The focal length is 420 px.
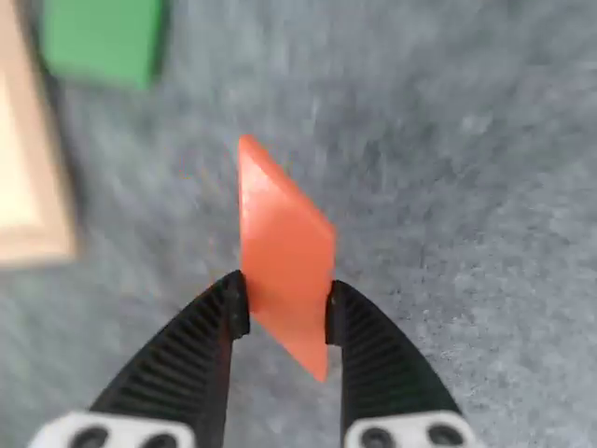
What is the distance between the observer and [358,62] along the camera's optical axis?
16.6 cm

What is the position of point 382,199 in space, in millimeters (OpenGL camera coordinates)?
(32, 11, -180)

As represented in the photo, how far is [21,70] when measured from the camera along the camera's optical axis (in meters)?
0.148

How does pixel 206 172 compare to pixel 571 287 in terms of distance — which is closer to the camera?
pixel 206 172

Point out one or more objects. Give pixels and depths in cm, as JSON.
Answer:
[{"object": "tray", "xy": [27, 200], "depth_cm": 16.1}, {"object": "orange parallelogram", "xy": [282, 245], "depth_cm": 12.4}]

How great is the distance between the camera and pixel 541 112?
178 millimetres

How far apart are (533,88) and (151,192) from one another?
163mm

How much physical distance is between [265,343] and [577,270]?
0.496 feet

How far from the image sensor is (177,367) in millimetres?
88

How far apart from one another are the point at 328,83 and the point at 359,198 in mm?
48

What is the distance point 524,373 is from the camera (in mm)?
213

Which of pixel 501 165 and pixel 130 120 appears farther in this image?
pixel 501 165

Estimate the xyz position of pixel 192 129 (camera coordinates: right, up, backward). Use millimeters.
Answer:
(-45, 37, -165)

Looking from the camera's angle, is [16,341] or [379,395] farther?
[16,341]

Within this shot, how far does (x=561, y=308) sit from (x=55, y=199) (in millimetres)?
228

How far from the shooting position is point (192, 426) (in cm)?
7.5

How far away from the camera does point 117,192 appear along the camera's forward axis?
0.168m

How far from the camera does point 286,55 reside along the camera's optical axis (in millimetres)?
162
